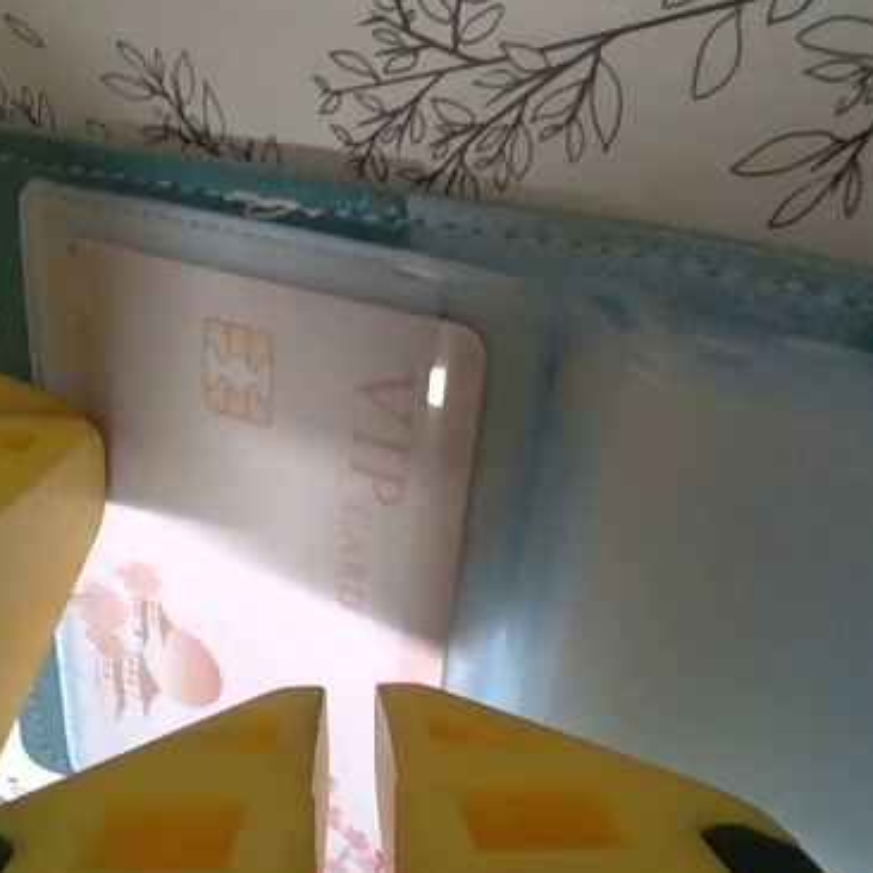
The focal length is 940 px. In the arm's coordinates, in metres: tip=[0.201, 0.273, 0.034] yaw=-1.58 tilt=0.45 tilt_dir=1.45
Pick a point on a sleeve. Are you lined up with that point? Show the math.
Sleeve: pixel (287, 444)
Where the gripper would land: (408, 637)
Gap right in the image ~ -0.014 m
Gap up in the image ~ 0.022 m
Image right, in the arm's axes = (cos(yaw), sin(yaw)) = (cos(-1.58), sin(-1.58)) = (-0.009, -1.000)
Image up, in the arm's axes = (-sin(yaw), cos(yaw)) = (1.000, -0.009)
Move = gap right * image right + gap up * image up = -0.014 * (-0.009, -1.000) + 0.022 * (1.000, -0.009) = (0.022, 0.014) m
Target = tip + move = (0.201, 0.273) + (0.022, 0.014) = (0.223, 0.287) m
Distance to move = sqrt(0.022**2 + 0.014**2) = 0.026 m
Lined up (within 0.02 m)? 0.026 >= 0.02, so no
